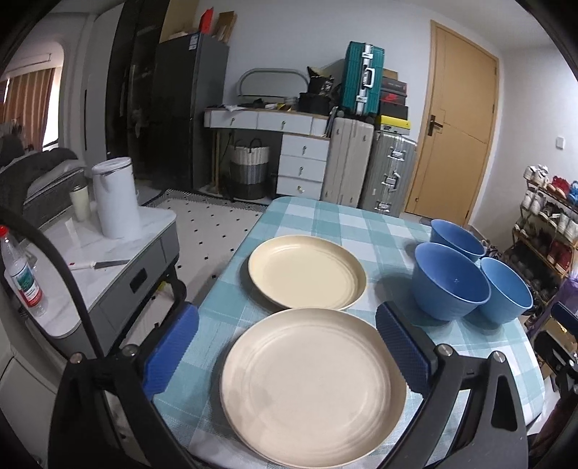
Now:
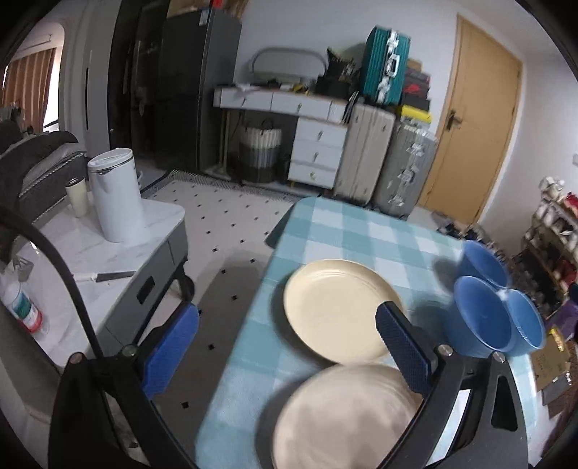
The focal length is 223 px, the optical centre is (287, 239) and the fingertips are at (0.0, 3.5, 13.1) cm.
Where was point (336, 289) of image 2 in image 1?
[300, 258]
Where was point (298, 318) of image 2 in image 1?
[262, 279]
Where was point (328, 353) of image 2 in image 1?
[291, 304]
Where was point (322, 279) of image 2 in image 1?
[286, 250]
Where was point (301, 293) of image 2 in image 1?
[265, 260]
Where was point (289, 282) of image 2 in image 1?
[254, 252]
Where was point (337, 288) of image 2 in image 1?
[301, 257]
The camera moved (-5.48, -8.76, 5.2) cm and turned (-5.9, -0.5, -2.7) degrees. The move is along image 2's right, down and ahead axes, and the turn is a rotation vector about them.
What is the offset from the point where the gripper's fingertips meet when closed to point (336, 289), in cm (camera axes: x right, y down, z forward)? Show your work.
Match in image 1: (300, 258)
Lens distortion: small
Corrected for the turn = (300, 258) rotated by (5.9, 0.5, 2.7) degrees = (302, 236)
Parallax in y = 236 - 289 = -53 px
Pixels from centre = 236 - 239 = -3 px
Depth = (focal length * move down - pixels from centre * move ahead) / parallax = (223 * (-8.76) - (-3) * 5.2) / (-53) = (-1953.48 - (-15.6)) / (-53) = -1937.88 / (-53) = 36.6 cm
Right of the camera ≈ 8.4 cm
Down from the camera ≈ 8.4 cm
Offset = (right, down, depth) - fingertips = (8.4, 8.4, 36.6) - (0.0, 3.5, 13.1) = (8.4, 4.9, 23.5) cm
Is that point where the fingertips would close? no
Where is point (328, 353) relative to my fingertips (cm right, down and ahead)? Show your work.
Match in image 1: (291, 304)
Lens distortion: too large to triangulate
Estimated depth ≈ 26.3 cm
Right of the camera ≈ 5.5 cm
Down from the camera ≈ 15.0 cm
Offset = (right, down, depth) - fingertips = (5.5, 15.0, 26.3) - (0.0, 3.5, 13.1) = (5.5, 11.5, 13.2) cm
Is that point where the fingertips would close? no
